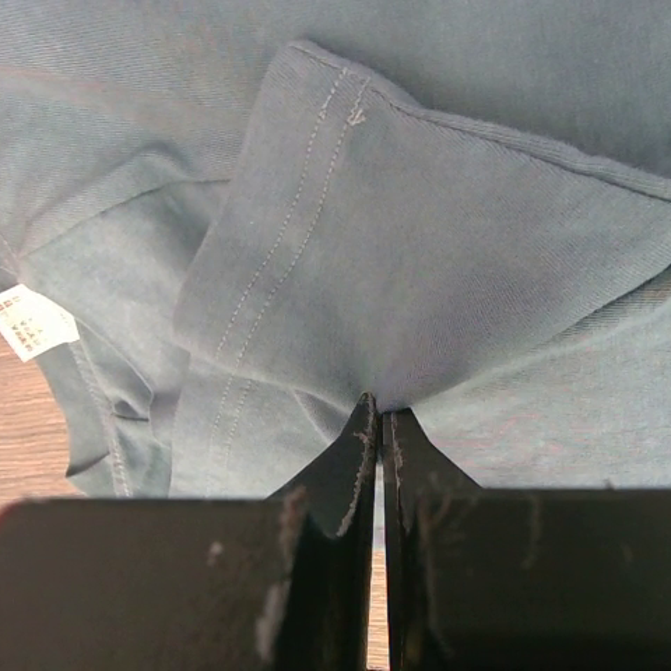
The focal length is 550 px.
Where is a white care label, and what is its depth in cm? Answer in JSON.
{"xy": [27, 318], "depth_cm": 19.9}
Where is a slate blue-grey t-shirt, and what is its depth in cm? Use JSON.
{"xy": [545, 224], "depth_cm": 13.3}
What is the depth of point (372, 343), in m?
0.159
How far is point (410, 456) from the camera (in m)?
0.099
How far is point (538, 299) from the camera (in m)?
0.139
